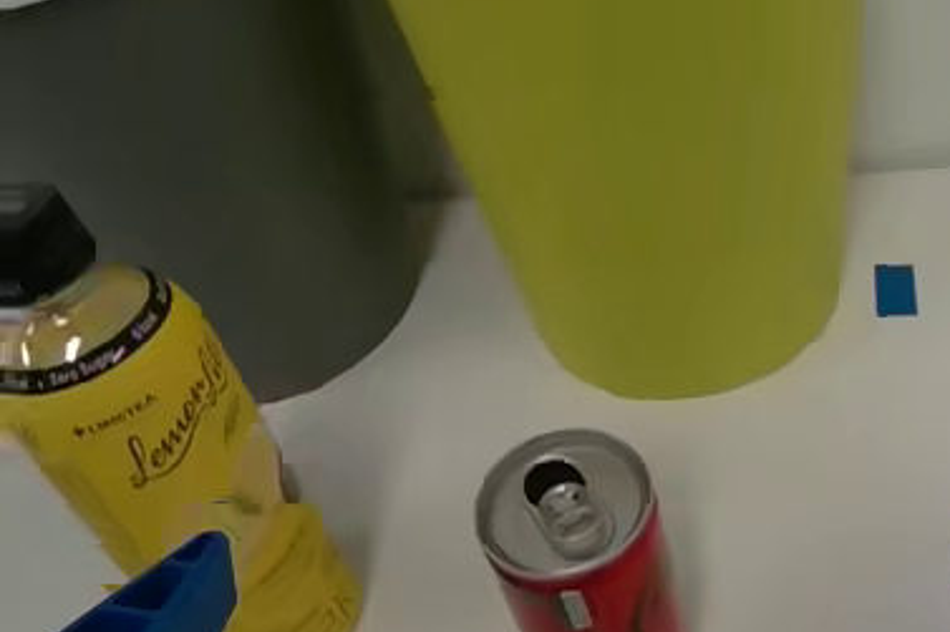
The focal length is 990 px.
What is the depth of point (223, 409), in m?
0.308
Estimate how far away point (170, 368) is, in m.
0.287
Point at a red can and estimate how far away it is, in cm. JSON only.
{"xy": [580, 550], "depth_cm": 27.3}
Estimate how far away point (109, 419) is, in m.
0.279
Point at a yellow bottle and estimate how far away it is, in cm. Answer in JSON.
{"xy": [127, 399], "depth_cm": 28.0}
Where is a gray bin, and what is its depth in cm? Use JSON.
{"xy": [207, 69], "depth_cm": 38.3}
